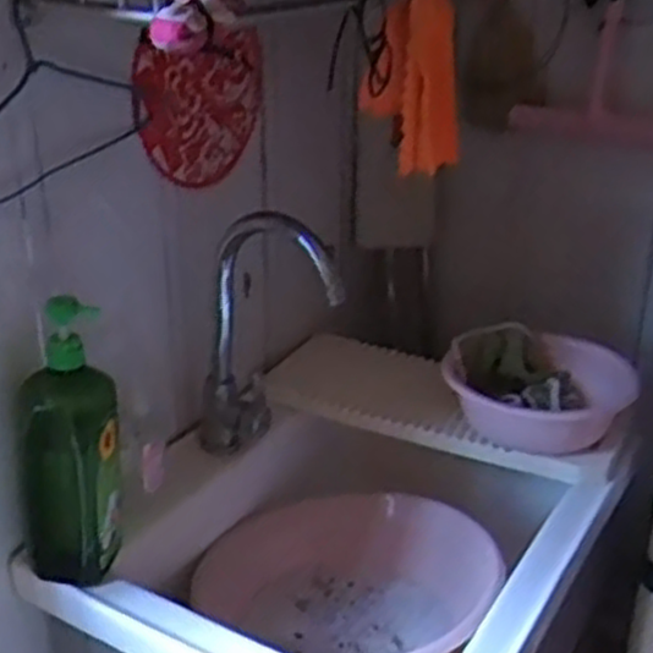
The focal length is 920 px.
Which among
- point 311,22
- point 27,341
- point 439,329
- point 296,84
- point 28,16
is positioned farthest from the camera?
point 439,329

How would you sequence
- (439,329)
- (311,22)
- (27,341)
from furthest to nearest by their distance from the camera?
(439,329) → (311,22) → (27,341)

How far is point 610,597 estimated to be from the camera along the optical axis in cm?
133.9

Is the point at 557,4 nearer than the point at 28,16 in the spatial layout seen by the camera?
No

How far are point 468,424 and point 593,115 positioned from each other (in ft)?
1.633

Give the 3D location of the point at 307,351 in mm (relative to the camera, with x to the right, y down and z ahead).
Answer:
(-27, 36, 1308)

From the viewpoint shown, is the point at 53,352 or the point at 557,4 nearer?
the point at 53,352

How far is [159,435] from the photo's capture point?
1.005 metres

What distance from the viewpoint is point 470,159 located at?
4.542 ft

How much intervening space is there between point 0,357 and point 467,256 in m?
0.793

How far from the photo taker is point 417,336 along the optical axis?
1.538m

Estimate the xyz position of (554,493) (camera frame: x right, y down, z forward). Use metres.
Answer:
(0.275, 0.202, 1.132)

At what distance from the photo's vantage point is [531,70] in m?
1.337

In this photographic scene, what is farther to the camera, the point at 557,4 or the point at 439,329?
the point at 439,329

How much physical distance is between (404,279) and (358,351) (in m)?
0.221

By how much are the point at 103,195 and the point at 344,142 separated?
1.631 feet

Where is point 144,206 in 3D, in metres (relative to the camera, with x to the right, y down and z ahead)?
(-0.201, -0.133, 1.011)

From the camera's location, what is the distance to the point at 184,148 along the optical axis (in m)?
1.052

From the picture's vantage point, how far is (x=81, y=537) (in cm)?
86.0

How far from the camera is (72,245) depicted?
921 mm

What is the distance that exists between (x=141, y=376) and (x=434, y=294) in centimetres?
64.7

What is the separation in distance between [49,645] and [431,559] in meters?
0.440

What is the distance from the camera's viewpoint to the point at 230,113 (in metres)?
1.112
